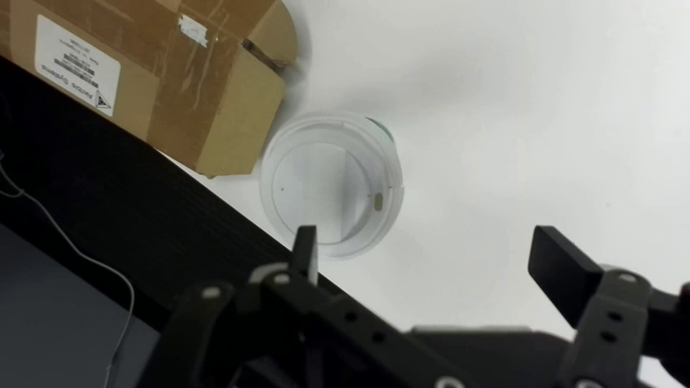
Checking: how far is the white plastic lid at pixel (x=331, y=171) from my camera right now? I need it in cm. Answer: 23.3 cm
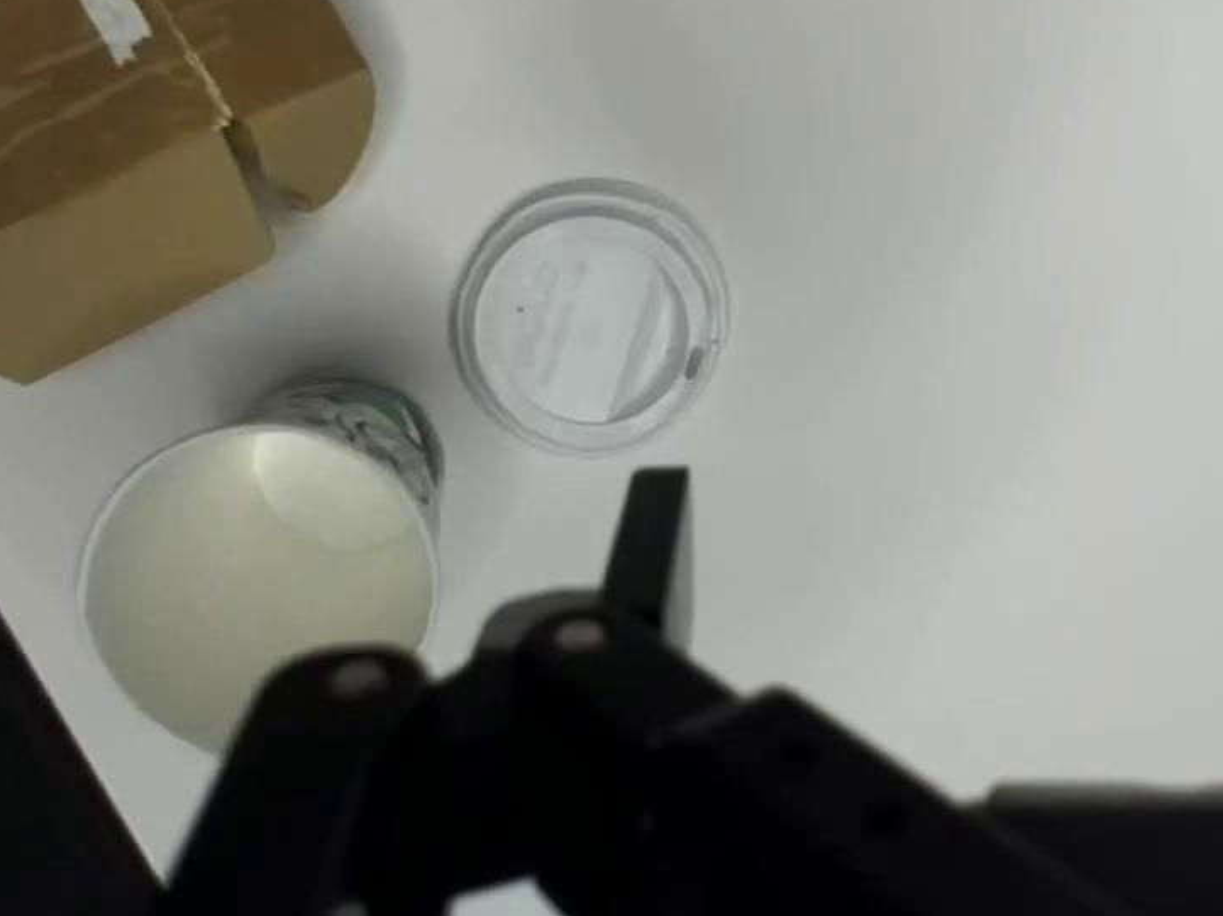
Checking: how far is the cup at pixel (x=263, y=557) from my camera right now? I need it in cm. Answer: 31.4 cm
